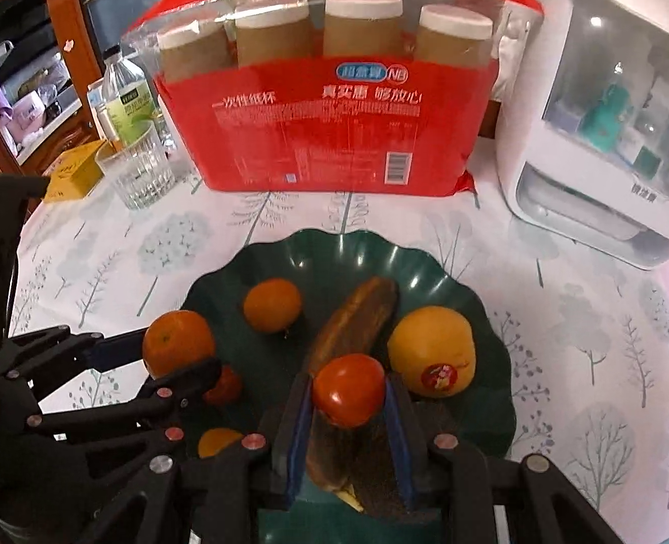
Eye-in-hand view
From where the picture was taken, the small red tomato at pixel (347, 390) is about 10.2 centimetres away.
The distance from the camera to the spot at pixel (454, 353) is 15.1 centimetres.
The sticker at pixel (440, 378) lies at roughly 15.1 centimetres from the camera.
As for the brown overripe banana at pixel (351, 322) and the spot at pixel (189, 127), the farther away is the spot at pixel (189, 127).
